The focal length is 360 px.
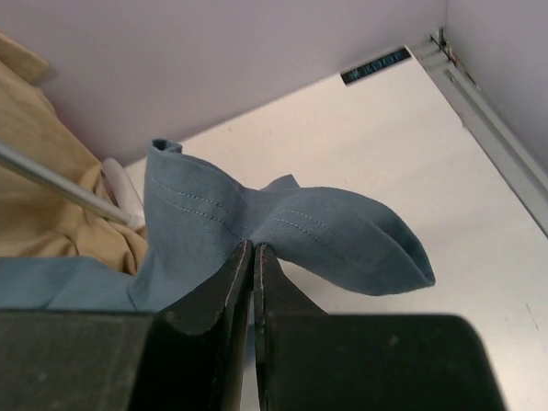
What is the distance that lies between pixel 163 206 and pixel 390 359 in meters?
0.160

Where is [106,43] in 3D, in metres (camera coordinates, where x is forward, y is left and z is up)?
(0.501, 0.235, 0.227)

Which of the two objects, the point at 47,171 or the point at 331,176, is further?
the point at 331,176

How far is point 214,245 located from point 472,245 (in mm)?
341

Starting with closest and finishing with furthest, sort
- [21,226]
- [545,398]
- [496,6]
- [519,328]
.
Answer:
[545,398] → [519,328] → [496,6] → [21,226]

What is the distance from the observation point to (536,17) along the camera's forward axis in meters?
0.382

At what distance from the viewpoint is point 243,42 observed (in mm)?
542

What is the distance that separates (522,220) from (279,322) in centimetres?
45.6

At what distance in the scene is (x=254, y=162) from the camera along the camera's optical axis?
57.7cm

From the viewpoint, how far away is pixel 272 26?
1.742ft

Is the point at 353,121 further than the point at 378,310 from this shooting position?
Yes

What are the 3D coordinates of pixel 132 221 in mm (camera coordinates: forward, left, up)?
(542, 214, -24)

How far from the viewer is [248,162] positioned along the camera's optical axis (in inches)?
22.86

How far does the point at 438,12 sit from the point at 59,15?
0.546 m

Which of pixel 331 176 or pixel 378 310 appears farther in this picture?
pixel 331 176

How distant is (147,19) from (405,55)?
393mm

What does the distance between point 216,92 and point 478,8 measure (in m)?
0.393

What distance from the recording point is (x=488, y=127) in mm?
481

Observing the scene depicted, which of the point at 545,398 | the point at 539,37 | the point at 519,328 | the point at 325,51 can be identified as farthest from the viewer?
the point at 325,51

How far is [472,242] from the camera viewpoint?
406 millimetres

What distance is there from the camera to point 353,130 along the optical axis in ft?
1.774

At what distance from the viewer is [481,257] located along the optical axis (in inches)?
15.52

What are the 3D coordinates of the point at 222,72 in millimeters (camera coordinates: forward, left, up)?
(575, 81, 212)
